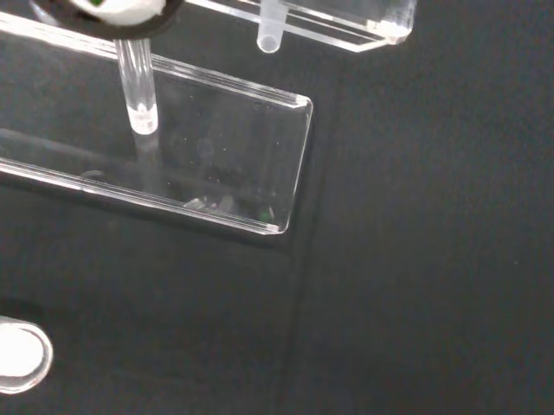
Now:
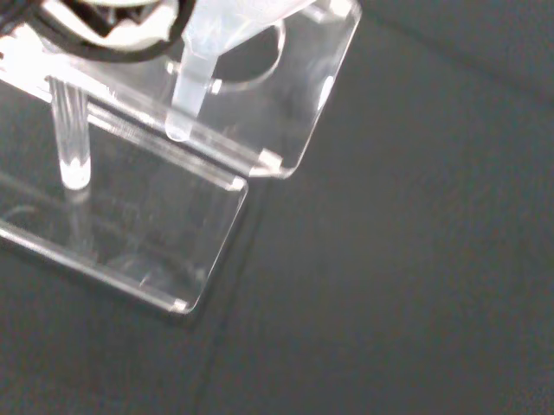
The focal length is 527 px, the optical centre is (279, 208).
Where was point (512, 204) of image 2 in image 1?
out of view
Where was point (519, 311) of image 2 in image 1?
out of view
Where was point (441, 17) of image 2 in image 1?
out of view
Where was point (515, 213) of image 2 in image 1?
out of view
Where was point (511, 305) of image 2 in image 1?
out of view
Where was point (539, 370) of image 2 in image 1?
out of view
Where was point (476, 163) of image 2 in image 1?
out of view
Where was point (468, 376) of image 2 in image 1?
out of view
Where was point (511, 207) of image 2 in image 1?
out of view
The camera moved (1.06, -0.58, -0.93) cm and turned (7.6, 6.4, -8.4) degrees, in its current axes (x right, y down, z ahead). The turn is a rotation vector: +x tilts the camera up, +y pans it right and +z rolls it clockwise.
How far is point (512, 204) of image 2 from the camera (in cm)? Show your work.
In image 1: out of view, so can't triangulate
Depth ≈ 43.8 cm
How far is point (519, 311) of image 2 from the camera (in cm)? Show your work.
In image 1: out of view, so can't triangulate
Depth ≈ 40.4 cm
